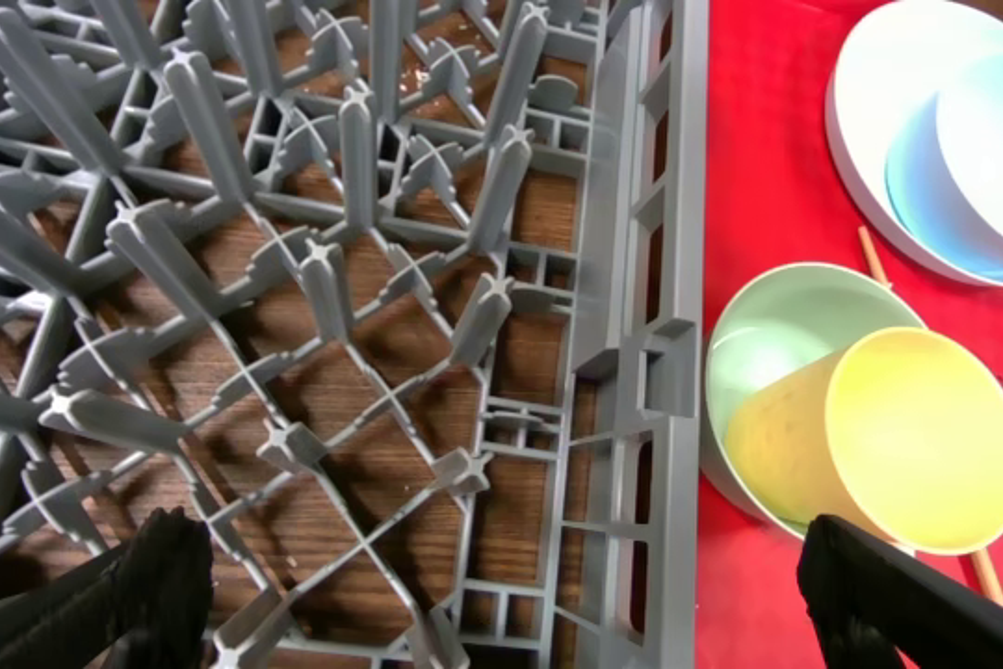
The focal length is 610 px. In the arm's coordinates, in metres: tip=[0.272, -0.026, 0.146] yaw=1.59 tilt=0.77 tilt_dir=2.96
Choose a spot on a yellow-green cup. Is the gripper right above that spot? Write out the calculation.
Yellow-green cup: pixel (879, 443)
Going straight down, the gripper lands at: (427, 529)
Offset right in the image ≈ 0.165 m
Offset up in the image ≈ 0.032 m
Image right, in the arm's axes = (cos(yaw), sin(yaw)) = (cos(1.59), sin(1.59)) = (-0.019, 1.000)
Image up, in the arm's axes = (-sin(yaw), cos(yaw)) = (-1.000, -0.019)
Move = offset right × image right + offset up × image up = 0.165 × (-0.019, 1.000) + 0.032 × (-1.000, -0.019) = (-0.035, 0.164) m
Goal = tip + move = (0.272, -0.026) + (-0.035, 0.164) = (0.237, 0.138) m
Distance to move = √((-0.035)² + 0.164²) = 0.168 m
Lined up (within 0.02 m)? 0.168 ≥ 0.02, so no
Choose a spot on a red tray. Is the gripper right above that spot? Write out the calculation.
Red tray: pixel (784, 216)
Going straight down, the gripper lands at: (427, 529)
Offset right in the image ≈ 0.183 m
Offset up in the image ≈ 0.161 m
Image right, in the arm's axes = (cos(yaw), sin(yaw)) = (cos(1.59), sin(1.59)) = (-0.019, 1.000)
Image up, in the arm's axes = (-sin(yaw), cos(yaw)) = (-1.000, -0.019)
Move = offset right × image right + offset up × image up = 0.183 × (-0.019, 1.000) + 0.161 × (-1.000, -0.019) = (-0.164, 0.180) m
Goal = tip + move = (0.272, -0.026) + (-0.164, 0.180) = (0.108, 0.154) m
Distance to move = √((-0.164)² + 0.180²) = 0.244 m
Lined up (within 0.02 m)? 0.244 ≥ 0.02, so no
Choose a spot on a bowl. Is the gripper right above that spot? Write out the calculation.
Bowl: pixel (994, 155)
Going straight down, the gripper lands at: (427, 529)
Offset right in the image ≈ 0.326 m
Offset up in the image ≈ 0.214 m
Image right, in the arm's axes = (cos(yaw), sin(yaw)) = (cos(1.59), sin(1.59)) = (-0.019, 1.000)
Image up, in the arm's axes = (-sin(yaw), cos(yaw)) = (-1.000, -0.019)
Move = offset right × image right + offset up × image up = 0.326 × (-0.019, 1.000) + 0.214 × (-1.000, -0.019) = (-0.220, 0.322) m
Goal = tip + move = (0.272, -0.026) + (-0.220, 0.322) = (0.052, 0.296) m
Distance to move = √((-0.220)² + 0.322²) = 0.390 m
Lined up (within 0.02 m)? 0.390 ≥ 0.02, so no
